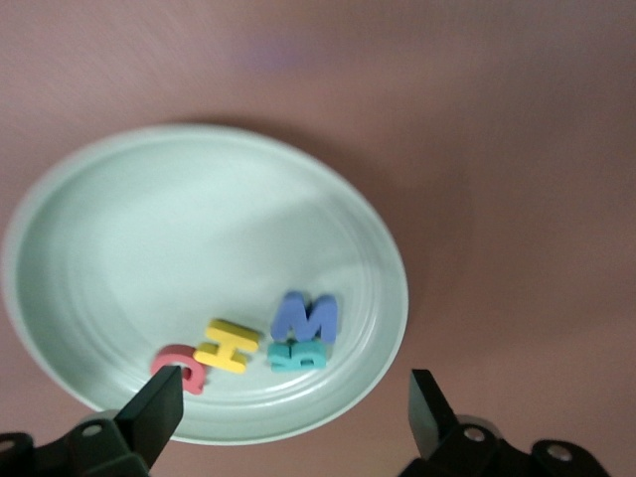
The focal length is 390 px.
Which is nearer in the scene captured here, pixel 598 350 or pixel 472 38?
pixel 472 38

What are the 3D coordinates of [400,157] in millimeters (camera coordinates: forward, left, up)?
(193, -40, 43)

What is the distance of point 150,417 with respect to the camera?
123 millimetres

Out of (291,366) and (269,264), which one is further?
(291,366)

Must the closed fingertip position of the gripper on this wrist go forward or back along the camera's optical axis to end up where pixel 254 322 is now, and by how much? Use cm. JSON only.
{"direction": "forward", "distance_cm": 6.7}

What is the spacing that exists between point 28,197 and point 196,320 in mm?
107

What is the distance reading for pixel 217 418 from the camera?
0.254 m

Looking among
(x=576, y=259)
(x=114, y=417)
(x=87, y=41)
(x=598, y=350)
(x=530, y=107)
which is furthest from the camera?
(x=598, y=350)

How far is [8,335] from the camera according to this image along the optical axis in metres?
0.229

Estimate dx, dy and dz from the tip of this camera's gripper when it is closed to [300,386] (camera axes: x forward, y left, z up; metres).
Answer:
(0.086, 0.003, -0.031)

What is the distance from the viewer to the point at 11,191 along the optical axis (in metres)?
0.189

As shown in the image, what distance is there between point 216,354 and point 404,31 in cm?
19.9

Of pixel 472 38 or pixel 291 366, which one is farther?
pixel 291 366

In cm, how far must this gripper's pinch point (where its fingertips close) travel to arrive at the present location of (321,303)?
6.2

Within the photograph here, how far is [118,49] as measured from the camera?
163 millimetres

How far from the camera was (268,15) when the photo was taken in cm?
16.0

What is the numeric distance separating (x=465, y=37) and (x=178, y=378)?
186 mm

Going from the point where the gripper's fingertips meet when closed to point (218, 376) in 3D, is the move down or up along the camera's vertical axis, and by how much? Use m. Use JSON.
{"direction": "down", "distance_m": 0.024}

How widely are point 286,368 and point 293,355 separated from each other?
13mm

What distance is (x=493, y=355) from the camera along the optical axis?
0.262 meters

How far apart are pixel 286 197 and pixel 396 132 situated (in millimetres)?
62

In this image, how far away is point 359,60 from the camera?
17.1 cm

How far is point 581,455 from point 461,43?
16.0 centimetres

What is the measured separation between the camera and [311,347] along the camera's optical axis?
23.1 centimetres

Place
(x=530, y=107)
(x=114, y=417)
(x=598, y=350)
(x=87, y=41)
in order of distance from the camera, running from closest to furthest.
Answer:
(x=114, y=417), (x=87, y=41), (x=530, y=107), (x=598, y=350)

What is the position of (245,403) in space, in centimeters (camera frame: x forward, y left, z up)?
(25.6, 5.0, -10.8)

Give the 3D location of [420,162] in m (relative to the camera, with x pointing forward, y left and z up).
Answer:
(0.195, -0.050, 0.041)
